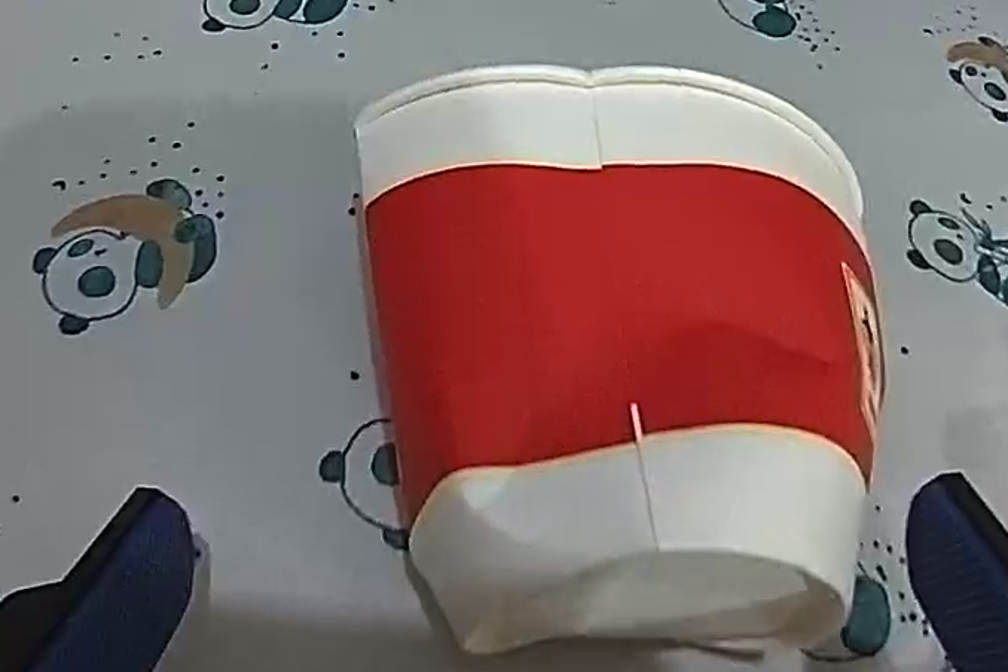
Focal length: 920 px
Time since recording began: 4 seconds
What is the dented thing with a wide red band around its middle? It's a squashed paper cup.
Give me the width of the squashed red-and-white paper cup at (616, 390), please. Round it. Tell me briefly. Maybe 0.07 m.
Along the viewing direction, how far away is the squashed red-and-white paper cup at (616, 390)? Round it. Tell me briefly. Depth: 0.11 m.
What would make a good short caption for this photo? Crumpled cup between gripper fingers
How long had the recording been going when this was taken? It had been going for 4 seconds.
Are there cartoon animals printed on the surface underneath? Yes, pandas.
